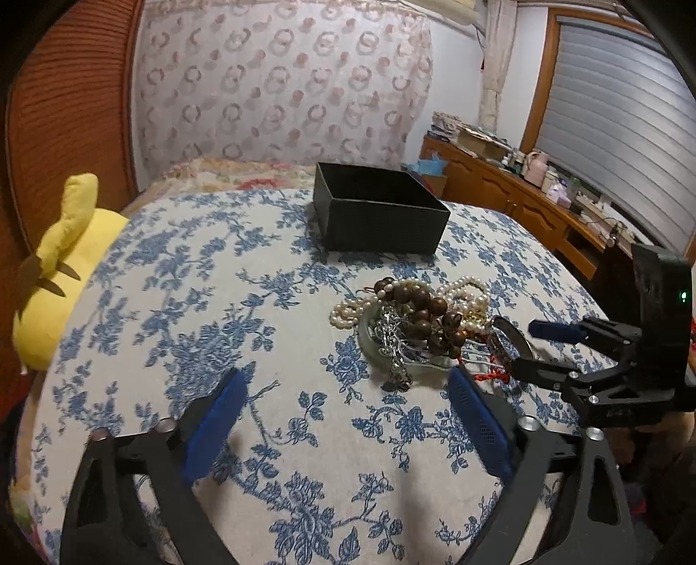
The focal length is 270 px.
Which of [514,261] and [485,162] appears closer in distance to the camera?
[514,261]

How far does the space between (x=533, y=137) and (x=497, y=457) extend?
7.420 ft

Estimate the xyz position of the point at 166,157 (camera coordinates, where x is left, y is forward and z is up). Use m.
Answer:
(1.417, 1.527, 1.079)

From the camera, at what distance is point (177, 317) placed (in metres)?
0.173

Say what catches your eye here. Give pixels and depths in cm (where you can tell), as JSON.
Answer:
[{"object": "wooden sideboard", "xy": [513, 195], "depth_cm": 127.8}, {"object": "yellow plush toy", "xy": [61, 269]}]

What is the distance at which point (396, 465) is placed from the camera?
126 mm

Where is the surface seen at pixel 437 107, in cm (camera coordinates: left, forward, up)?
(-78.5, 182.4, 165.2)

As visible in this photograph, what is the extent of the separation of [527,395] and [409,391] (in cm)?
10.7

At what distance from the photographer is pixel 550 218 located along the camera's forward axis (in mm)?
1064

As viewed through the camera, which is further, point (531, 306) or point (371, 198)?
point (371, 198)

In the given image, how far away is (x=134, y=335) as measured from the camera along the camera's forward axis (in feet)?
0.496

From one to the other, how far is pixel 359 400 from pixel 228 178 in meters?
1.263

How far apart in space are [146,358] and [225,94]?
207.6cm

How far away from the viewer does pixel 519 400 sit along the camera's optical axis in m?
0.165

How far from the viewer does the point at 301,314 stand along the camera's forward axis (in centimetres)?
19.8

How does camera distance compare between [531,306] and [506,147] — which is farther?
[506,147]

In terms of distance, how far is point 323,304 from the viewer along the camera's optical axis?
20.9 cm

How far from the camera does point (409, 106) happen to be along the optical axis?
1751 mm
